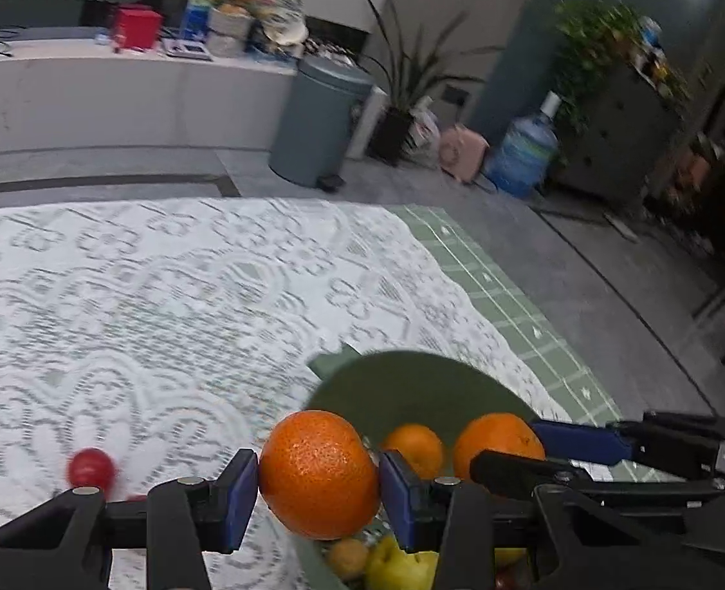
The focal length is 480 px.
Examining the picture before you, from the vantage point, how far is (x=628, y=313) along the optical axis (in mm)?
1873

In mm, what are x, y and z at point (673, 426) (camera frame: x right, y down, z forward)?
(154, 58, 192)

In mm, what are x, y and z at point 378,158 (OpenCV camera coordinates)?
(73, -575, 1962)

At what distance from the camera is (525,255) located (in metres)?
1.821

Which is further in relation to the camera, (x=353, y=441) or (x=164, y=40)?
(x=164, y=40)

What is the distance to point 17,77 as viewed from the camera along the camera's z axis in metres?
0.990

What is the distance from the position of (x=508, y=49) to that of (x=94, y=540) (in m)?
2.546

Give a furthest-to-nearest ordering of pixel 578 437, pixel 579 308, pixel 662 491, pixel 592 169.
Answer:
1. pixel 592 169
2. pixel 579 308
3. pixel 578 437
4. pixel 662 491

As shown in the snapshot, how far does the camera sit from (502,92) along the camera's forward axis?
7.512 ft

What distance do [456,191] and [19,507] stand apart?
2032 mm

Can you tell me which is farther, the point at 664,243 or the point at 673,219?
the point at 673,219

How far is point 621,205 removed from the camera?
122.58 inches

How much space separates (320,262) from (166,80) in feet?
3.735

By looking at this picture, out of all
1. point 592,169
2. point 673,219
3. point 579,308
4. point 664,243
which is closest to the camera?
point 579,308

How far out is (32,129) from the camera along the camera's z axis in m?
1.117

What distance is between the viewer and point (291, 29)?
1.518 metres

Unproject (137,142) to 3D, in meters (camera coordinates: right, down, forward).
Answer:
(-0.699, -0.503, 1.358)

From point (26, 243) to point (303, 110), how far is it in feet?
3.914

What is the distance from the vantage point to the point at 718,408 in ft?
5.425

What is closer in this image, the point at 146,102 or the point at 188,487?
the point at 188,487

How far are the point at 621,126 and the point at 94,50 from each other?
8.990 ft

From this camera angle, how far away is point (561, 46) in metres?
2.218

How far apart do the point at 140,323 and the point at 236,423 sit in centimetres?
11.3
